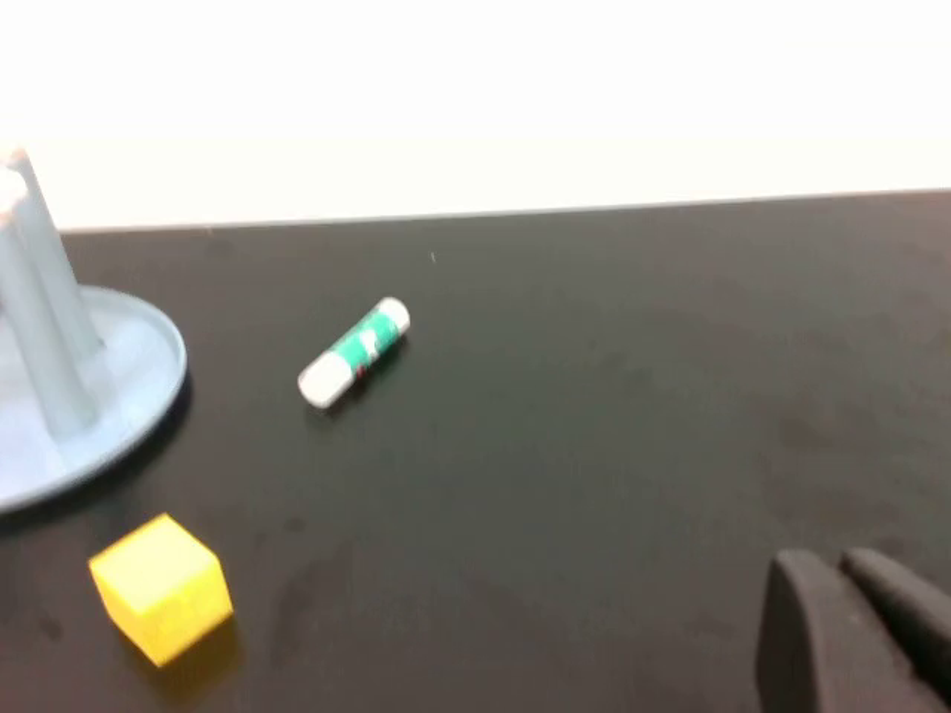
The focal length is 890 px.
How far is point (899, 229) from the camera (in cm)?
62.1
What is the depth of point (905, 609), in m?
0.097
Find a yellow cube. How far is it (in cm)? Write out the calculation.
Pixel: (159, 580)
Opposite edges: (125, 536), (200, 637)
Size in the image = sqrt((200 - 125)^2 + (637 - 536)^2) = 126 px
Actual size: about 4.9 cm
Distance from the camera = focal length * actual size / size in the image = 890 * 4.9 / 126 = 34.6 cm
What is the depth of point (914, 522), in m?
0.407
